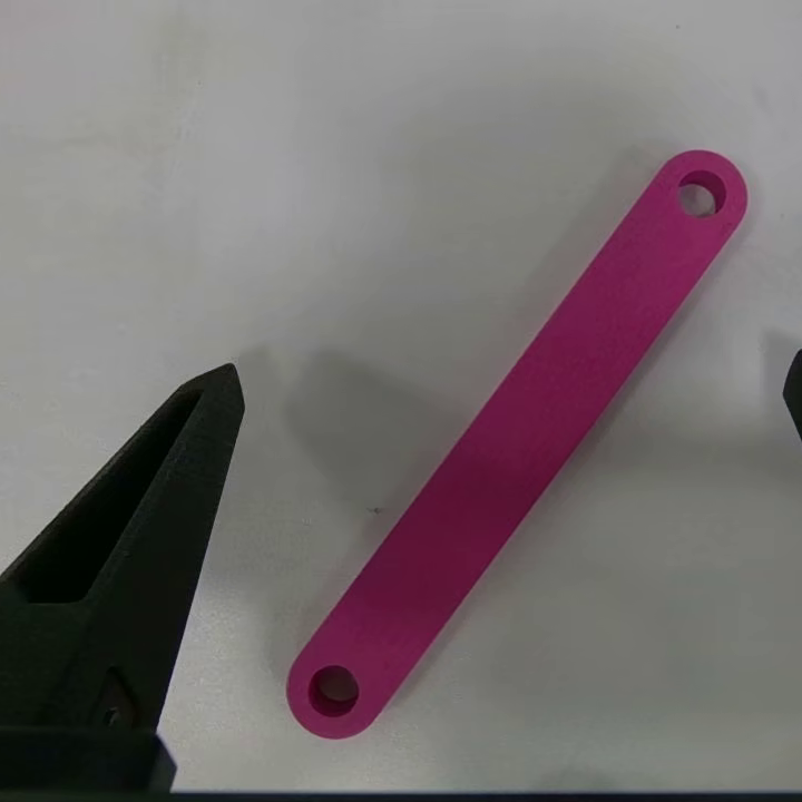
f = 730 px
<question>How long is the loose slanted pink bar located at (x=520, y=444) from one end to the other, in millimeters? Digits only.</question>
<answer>128</answer>
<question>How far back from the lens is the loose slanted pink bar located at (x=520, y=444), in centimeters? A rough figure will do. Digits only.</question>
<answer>13</answer>
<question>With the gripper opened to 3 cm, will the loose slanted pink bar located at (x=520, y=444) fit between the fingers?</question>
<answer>yes</answer>
